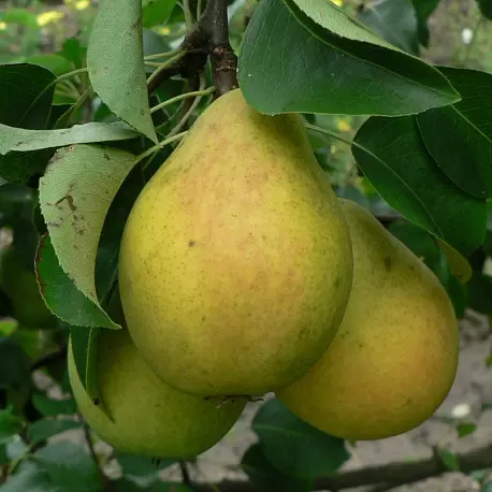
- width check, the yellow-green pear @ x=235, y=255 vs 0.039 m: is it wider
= yes
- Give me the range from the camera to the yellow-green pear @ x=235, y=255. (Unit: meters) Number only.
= 0.364
